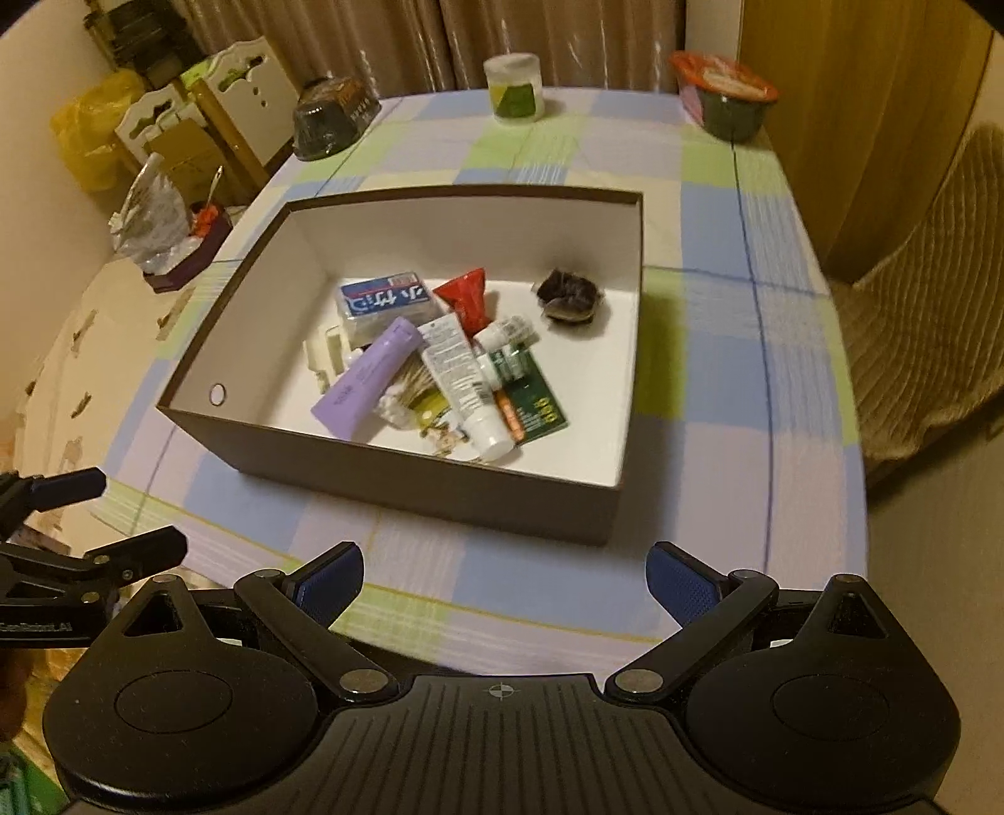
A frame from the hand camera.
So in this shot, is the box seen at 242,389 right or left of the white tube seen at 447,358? left
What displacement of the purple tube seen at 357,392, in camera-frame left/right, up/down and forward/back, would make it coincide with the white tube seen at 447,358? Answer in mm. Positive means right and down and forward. (71, -27, 9)
